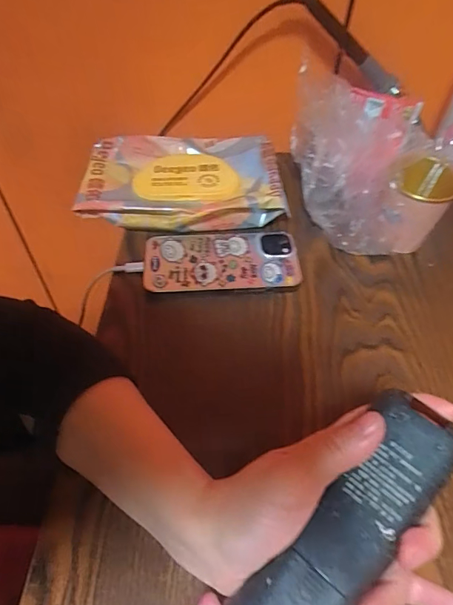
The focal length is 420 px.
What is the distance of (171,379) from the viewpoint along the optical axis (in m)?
0.338

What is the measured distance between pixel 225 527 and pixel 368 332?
0.230 m

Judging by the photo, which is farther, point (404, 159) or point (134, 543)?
point (404, 159)

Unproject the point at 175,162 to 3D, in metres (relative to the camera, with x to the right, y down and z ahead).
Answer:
(-0.057, -0.154, 0.463)

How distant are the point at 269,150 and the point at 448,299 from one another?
24.1cm

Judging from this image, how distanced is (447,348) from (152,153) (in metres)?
0.363

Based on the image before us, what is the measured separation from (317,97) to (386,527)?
36.0 cm

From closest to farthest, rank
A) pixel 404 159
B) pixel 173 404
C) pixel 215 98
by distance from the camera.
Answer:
pixel 173 404, pixel 404 159, pixel 215 98

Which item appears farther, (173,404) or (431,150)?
(431,150)

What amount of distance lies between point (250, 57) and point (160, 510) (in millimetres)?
463

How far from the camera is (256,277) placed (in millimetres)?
395

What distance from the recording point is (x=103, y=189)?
17.01 inches

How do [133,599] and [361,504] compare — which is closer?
[361,504]

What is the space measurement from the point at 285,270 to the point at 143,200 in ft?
0.530

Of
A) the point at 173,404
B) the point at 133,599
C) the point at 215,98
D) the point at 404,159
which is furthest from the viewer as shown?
the point at 215,98

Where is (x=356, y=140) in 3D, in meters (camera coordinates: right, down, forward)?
(0.127, -0.158, 0.411)

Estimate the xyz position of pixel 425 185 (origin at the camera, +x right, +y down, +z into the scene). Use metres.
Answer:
(0.190, -0.111, 0.399)

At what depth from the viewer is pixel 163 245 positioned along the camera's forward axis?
418 mm

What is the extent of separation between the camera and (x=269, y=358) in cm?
35.3

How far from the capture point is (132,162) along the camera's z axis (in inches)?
18.34

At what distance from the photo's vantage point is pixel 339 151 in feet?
1.371

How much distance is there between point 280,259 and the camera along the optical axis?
409mm

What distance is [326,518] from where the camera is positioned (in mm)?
192
